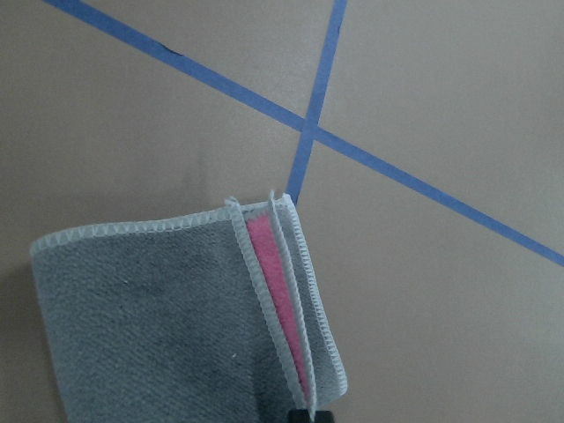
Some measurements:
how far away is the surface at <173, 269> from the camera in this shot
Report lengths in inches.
7.9 inches
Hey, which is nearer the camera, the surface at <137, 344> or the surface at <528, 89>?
the surface at <137, 344>
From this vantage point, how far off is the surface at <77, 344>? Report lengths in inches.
7.1 inches
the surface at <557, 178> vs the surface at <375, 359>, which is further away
the surface at <557, 178>
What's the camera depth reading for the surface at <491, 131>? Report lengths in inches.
14.0 inches
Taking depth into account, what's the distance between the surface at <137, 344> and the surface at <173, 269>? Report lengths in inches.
1.5 inches
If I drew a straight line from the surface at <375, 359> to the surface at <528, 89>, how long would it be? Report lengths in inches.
12.1 inches
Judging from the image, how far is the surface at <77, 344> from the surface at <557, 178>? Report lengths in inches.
16.7 inches
